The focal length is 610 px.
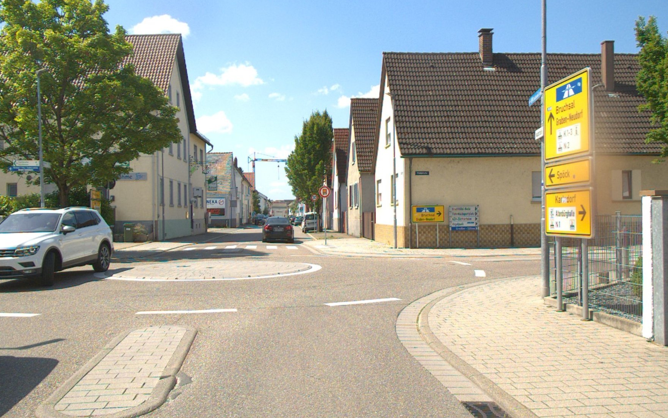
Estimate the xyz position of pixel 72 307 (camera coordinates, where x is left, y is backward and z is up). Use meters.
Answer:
(4.40, -10.28, -1.57)

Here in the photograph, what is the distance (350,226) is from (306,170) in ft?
29.3

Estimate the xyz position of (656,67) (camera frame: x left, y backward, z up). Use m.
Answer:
(-12.61, -24.12, 5.25)

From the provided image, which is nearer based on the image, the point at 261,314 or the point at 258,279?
the point at 261,314

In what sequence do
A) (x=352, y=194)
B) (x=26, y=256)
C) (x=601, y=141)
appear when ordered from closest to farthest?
1. (x=26, y=256)
2. (x=601, y=141)
3. (x=352, y=194)

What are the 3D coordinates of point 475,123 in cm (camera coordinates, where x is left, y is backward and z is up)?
(-634, -2752, 364)

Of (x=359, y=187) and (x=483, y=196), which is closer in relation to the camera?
(x=483, y=196)

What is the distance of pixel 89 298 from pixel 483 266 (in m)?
10.5

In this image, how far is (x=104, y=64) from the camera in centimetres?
2283

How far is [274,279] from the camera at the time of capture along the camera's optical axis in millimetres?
14026

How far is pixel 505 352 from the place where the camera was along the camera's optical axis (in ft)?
21.6

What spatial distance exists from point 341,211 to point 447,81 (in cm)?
2483

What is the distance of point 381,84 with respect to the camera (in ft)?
102

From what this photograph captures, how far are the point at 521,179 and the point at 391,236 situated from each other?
6.55 meters

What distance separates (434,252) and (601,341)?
16.7 metres

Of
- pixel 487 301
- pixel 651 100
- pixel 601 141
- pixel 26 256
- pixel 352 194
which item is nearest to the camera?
pixel 487 301

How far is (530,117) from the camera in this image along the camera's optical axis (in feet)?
91.8

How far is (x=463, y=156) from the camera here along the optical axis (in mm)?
26232

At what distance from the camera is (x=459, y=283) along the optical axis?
1322cm

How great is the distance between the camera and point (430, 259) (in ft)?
64.7

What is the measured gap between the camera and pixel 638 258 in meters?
7.66

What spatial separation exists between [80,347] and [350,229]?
1543 inches

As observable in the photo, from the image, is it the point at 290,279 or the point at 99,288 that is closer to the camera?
the point at 99,288
